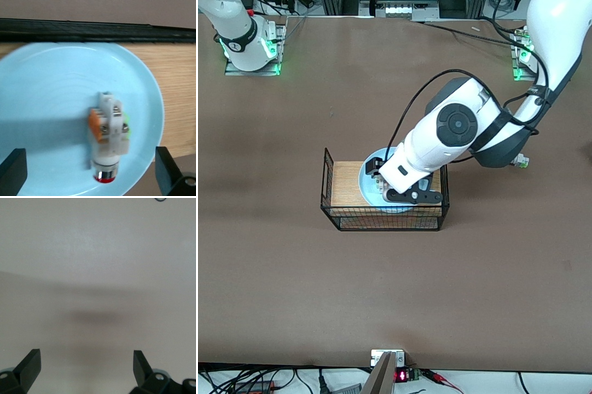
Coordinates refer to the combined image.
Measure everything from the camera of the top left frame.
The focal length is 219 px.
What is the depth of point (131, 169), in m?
0.245
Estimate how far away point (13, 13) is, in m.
0.316
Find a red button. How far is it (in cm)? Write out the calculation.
Position in the image: (108, 135)
Edge pixels: (107, 92), (111, 181)
Size in the image = √((111 - 107)² + (181 - 92)²) = 89 px
Actual size ≈ 9.6 cm
Depth = focal length × actual size / size in the image = 219 × 9.6 / 89 = 23.6 cm
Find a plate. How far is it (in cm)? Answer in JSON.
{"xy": [31, 101], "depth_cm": 20.0}
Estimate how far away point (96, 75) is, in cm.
21.9
